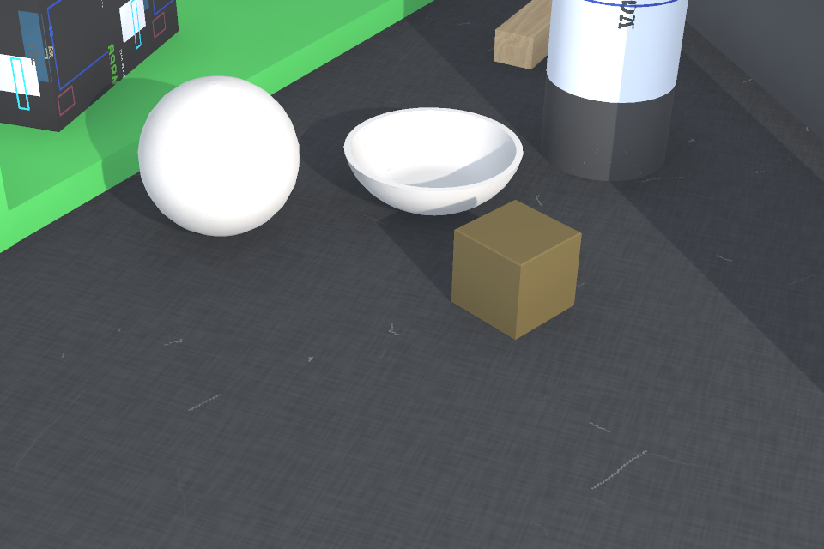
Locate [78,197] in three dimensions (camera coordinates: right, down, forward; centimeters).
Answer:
(-14.7, -3.4, 54.6)

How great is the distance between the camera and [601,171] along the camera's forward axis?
1.878ft

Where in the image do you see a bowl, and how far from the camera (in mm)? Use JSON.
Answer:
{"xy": [433, 159], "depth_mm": 578}

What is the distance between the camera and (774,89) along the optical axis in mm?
651

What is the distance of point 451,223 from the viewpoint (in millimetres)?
541

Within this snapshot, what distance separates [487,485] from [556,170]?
218 millimetres

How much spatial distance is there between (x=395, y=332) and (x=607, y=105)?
0.158 metres

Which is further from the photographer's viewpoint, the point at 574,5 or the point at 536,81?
the point at 536,81

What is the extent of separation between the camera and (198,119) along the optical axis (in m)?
0.487

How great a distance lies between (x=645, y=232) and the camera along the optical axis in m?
0.538

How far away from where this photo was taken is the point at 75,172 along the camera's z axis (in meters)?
0.540

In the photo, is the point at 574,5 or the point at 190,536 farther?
the point at 574,5

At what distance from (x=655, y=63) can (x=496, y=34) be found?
149 millimetres

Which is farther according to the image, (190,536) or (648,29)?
(648,29)

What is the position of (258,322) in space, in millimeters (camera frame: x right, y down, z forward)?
(-59, 19, 477)

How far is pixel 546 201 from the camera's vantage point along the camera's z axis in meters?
0.558

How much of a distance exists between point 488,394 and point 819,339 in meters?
0.133

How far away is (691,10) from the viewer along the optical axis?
731 millimetres
